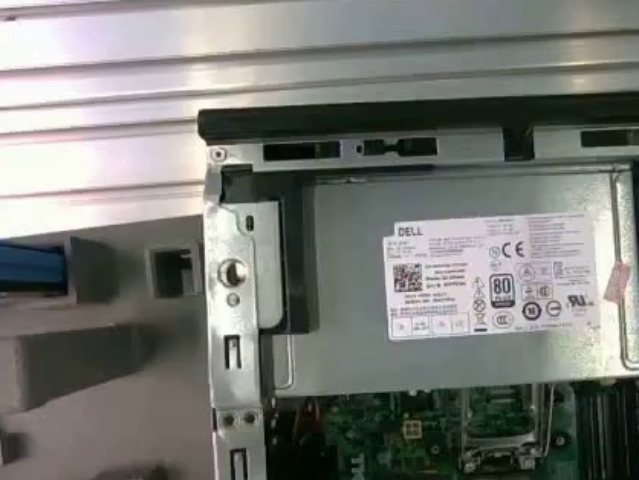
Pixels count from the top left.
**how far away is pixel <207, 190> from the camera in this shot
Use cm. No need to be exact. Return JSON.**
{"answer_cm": 21}

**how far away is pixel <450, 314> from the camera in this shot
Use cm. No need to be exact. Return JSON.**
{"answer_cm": 22}

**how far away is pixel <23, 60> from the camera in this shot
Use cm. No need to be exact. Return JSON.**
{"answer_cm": 40}

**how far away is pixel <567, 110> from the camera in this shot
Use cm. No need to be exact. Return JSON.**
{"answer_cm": 21}

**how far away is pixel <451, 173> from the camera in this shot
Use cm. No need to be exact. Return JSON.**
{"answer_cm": 22}

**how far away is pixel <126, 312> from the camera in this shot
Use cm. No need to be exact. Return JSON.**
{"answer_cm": 38}

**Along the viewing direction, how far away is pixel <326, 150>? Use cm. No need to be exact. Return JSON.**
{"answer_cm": 21}

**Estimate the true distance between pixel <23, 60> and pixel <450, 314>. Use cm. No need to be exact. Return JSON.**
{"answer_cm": 33}

